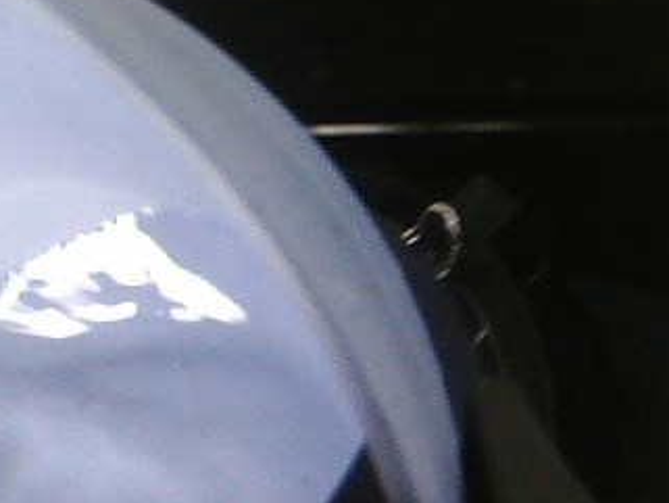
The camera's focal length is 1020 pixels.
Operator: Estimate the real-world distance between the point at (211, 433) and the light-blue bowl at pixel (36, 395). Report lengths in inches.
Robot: 1.0 in.
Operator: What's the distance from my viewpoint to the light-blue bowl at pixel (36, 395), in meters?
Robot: 0.149 m.
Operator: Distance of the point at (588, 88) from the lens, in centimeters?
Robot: 33.4 cm.
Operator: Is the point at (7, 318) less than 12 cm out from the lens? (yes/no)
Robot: No.
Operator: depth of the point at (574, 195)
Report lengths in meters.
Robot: 0.331 m.
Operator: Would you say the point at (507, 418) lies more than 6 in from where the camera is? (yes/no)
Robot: No.
